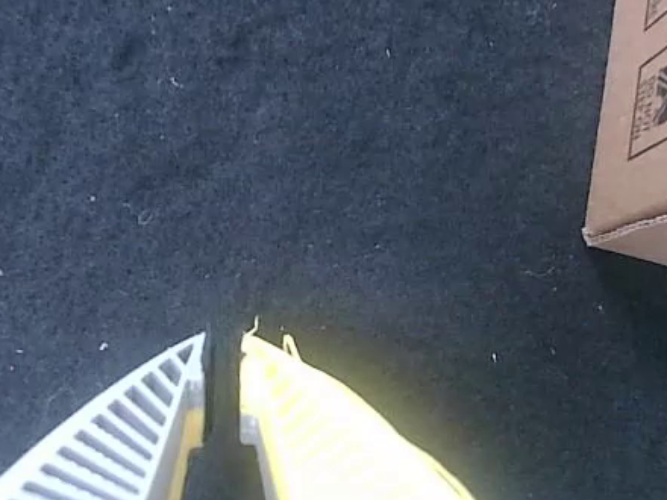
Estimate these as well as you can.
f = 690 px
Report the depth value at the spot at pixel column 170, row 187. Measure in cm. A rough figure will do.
18 centimeters
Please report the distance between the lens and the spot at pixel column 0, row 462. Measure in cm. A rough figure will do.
16 centimeters
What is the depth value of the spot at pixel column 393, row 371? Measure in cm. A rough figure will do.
17 centimeters
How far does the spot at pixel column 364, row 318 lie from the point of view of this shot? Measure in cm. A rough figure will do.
17 centimeters
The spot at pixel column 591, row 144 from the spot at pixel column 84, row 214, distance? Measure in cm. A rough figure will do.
14 centimeters
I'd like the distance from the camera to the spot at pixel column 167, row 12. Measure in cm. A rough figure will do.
19 centimeters
